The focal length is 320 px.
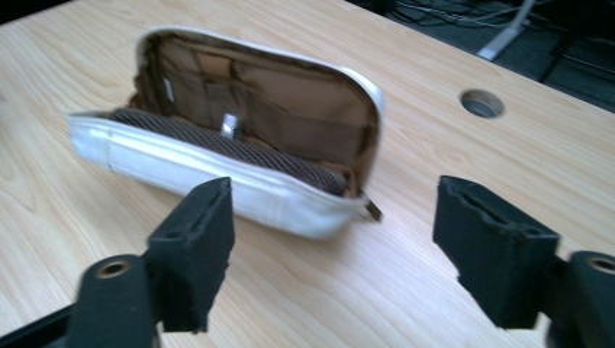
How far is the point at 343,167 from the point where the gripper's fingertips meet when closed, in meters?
0.144

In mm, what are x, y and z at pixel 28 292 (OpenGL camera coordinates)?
(-200, -85, -225)

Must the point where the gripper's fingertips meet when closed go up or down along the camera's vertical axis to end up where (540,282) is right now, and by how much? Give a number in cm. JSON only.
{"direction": "down", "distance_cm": 1.7}

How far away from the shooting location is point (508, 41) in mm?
1558

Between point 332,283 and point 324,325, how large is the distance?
0.098 ft

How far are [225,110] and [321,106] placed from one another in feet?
0.305

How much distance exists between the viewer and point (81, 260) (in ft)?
0.785

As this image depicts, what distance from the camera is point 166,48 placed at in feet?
0.852

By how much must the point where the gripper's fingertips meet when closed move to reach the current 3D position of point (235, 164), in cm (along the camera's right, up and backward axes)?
(-5.2, 1.2, -7.7)

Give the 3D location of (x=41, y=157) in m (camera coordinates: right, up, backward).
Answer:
(-0.250, 0.015, -0.295)

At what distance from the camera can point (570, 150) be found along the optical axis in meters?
0.320

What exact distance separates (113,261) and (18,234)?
0.267 meters

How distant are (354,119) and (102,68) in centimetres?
32.3

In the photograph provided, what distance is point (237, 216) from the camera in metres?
0.264

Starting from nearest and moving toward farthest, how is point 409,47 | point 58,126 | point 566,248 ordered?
point 566,248, point 58,126, point 409,47

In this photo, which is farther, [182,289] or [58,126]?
[58,126]

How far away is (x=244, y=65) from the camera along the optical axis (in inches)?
9.66

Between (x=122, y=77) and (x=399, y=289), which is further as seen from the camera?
(x=122, y=77)

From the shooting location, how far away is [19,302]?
0.221 metres

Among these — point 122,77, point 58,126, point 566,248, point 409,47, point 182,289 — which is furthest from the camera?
point 409,47

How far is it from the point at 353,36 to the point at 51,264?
0.410 m

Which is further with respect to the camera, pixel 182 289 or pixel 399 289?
pixel 399 289

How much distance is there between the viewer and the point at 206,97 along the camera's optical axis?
0.277 meters

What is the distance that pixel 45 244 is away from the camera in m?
0.246

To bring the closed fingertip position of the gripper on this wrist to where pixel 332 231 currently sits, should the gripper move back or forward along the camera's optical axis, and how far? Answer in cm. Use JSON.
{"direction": "forward", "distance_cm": 8.3}

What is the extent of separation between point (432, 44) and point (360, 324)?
0.374m

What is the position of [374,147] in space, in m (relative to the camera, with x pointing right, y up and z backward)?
(0.049, 0.019, -0.227)
